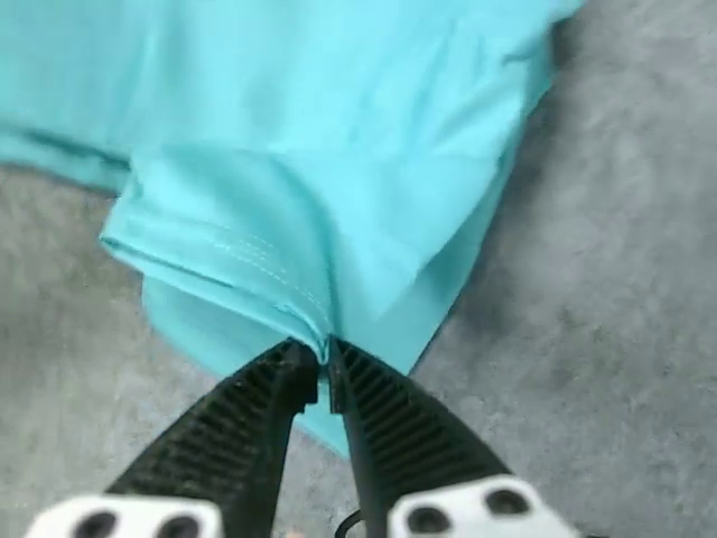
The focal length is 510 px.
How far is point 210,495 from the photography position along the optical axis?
7.9cm

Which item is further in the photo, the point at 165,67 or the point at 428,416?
the point at 165,67

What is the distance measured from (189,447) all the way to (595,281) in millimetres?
168

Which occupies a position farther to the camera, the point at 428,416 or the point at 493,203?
the point at 493,203

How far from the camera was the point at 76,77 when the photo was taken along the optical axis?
21.4cm

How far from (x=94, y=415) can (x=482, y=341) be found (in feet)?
0.538

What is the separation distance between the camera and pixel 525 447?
0.201 m

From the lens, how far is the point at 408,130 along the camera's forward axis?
0.639 ft

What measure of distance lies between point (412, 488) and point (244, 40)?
0.186 m

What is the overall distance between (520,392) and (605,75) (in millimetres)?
130

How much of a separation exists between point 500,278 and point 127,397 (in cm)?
16.2

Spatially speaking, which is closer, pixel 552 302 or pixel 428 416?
pixel 428 416

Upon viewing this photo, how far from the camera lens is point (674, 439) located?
19.6cm

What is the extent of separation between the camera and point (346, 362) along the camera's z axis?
0.122 m

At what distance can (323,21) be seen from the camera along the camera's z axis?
20.5 cm

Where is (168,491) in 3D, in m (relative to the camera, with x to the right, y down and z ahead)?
(-0.028, 0.035, 0.079)

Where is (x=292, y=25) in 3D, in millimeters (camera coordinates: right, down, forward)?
(-24, -95, 206)

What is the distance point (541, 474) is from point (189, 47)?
0.729 feet

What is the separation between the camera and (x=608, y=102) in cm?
20.2

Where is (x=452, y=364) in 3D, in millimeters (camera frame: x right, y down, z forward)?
(40, 41, 204)

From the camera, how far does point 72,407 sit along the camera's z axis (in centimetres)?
21.6
